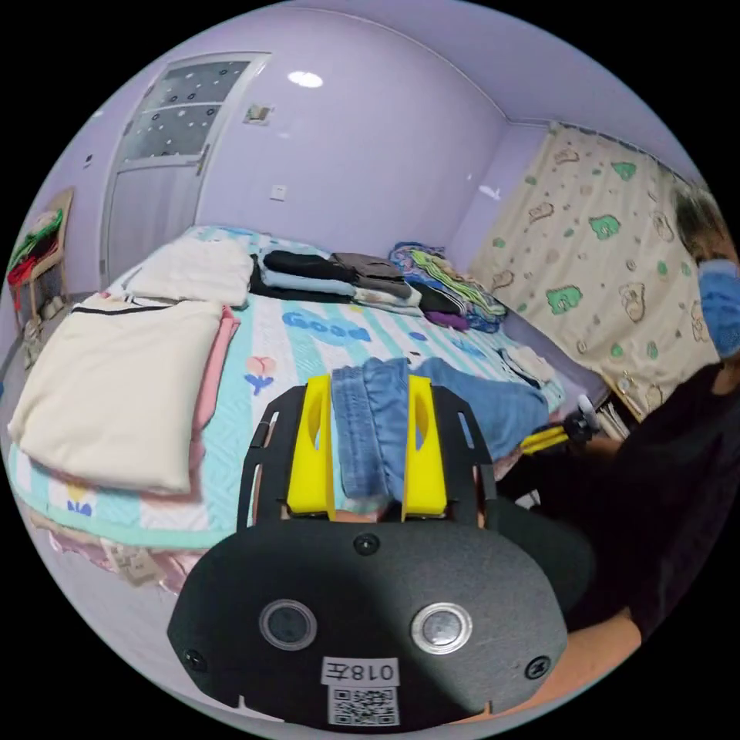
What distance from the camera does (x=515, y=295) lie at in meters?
1.438

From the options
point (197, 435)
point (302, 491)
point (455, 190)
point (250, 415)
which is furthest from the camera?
point (455, 190)

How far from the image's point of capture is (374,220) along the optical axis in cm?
159.5

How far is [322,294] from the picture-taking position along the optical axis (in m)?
0.733

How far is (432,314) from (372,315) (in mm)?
405

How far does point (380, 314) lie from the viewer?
0.893 metres

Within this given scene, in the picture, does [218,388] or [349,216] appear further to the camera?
[349,216]

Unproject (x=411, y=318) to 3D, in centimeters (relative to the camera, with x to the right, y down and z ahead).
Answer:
(18.3, -28.0, 101.0)

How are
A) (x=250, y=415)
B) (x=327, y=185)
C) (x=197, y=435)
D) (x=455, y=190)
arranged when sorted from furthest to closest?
(x=455, y=190) → (x=327, y=185) → (x=250, y=415) → (x=197, y=435)

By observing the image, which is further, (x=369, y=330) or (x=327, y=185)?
(x=327, y=185)

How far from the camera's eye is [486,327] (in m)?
1.532

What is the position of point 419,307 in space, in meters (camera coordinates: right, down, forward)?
(0.245, -0.368, 1.092)

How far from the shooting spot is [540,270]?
123.7 cm

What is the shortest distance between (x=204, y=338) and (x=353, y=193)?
1.779 m

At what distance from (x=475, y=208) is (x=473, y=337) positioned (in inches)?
63.71

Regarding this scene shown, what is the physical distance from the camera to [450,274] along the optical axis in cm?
157.6

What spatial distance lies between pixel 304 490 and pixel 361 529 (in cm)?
2.6

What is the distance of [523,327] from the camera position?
58.46 inches

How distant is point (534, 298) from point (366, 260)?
50.69 inches

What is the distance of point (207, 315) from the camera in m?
0.306

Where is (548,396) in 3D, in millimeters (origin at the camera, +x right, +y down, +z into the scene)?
(1071, 118, 1068)

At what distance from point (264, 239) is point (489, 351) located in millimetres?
1635

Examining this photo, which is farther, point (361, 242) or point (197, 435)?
point (361, 242)
